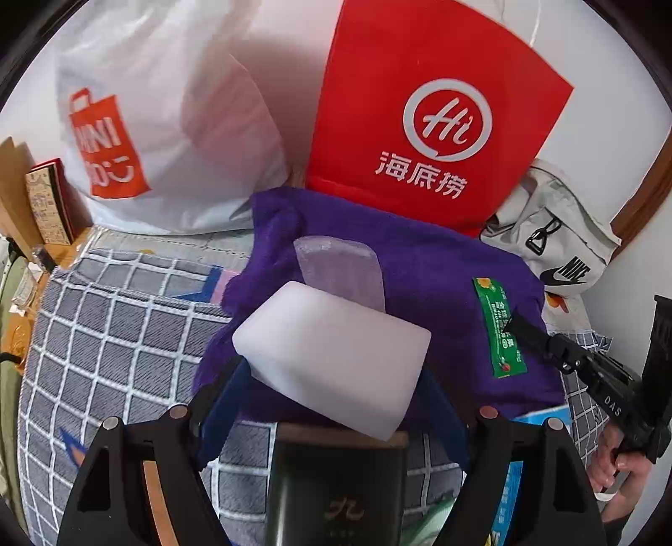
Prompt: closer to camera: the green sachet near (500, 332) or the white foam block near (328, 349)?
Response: white foam block

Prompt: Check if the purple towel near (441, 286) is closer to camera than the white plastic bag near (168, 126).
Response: no

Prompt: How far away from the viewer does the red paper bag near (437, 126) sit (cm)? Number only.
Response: 18.2

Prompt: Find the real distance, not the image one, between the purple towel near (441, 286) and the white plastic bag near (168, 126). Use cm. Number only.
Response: 29.3

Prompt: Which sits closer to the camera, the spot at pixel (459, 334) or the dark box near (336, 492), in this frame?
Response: dark box near (336, 492)

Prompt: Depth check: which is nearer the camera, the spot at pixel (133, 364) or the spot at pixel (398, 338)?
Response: spot at pixel (398, 338)

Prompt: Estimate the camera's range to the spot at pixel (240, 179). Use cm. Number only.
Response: 19.8

